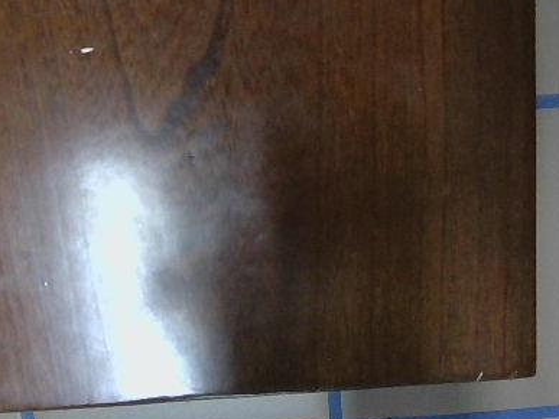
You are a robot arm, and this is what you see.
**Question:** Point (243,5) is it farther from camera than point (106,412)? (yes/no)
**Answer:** no

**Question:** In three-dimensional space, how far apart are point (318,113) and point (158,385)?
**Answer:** I get 13.7 centimeters.

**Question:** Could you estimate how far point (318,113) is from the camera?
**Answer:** It's roughly 27.7 centimeters from the lens.

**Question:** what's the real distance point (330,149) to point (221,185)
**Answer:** Just about 4.8 centimeters.

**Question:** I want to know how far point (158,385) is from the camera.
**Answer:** Its depth is about 29.4 centimeters.

